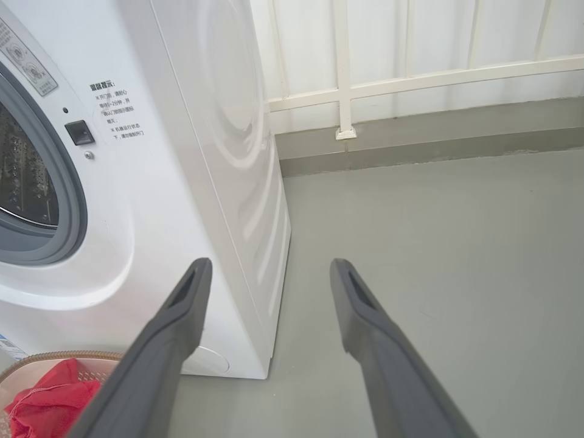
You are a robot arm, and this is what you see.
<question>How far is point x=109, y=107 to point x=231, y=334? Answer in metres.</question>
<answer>Somewhere around 0.307 m.</answer>
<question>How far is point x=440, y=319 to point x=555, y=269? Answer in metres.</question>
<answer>Somewhere around 0.250 m.</answer>
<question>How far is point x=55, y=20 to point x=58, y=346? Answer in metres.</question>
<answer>Somewhere around 0.535 m.</answer>
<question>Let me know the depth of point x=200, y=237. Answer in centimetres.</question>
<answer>That's 29.2 cm.</answer>
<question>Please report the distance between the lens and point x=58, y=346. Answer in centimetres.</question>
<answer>Approximately 48.1 cm.</answer>
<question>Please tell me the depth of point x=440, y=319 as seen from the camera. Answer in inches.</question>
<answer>Maybe 21.1 in.</answer>
